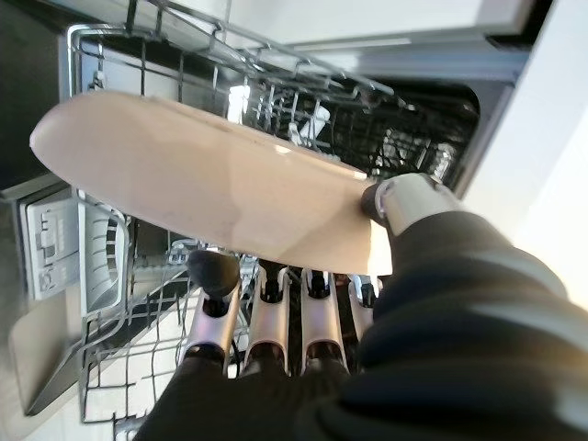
Relative to the camera, the plate at column 212, row 189 sits at a depth of ten centimetres.
The surface at column 85, row 118 lies at roughly ten centimetres from the camera.
The surface at column 406, row 43 and the surface at column 145, row 173 differ in depth, and the closer of them is the surface at column 145, row 173.
The photo places the surface at column 274, row 286 at a depth of twelve centimetres.
Of the surface at column 367, row 42 and the surface at column 215, row 306, the one farther from the camera is the surface at column 367, row 42.
The actual distance between the plate at column 212, row 189 and the surface at column 406, row 43 is close to twenty-eight centimetres.
The surface at column 414, row 55 lies at roughly twenty-eight centimetres from the camera.
